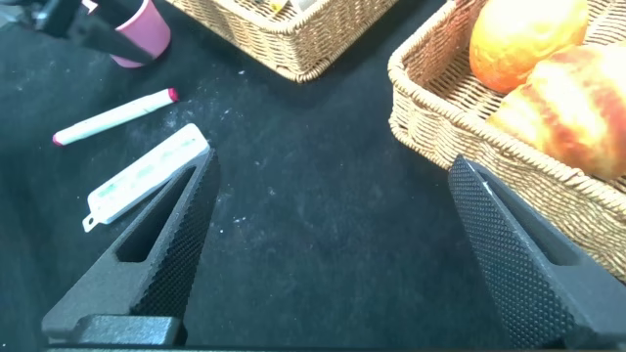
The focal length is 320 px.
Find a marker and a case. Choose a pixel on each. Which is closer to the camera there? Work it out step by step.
Marker: at (111, 116), depth ~ 35.7 cm
Case: at (147, 176), depth ~ 30.5 cm
Compare the depths: 30.5 < 35.7
Closer: case
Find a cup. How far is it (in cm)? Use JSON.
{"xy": [142, 35], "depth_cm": 37.5}
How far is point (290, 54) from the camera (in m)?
0.300
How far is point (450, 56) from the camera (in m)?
0.277
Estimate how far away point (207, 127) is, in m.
0.332
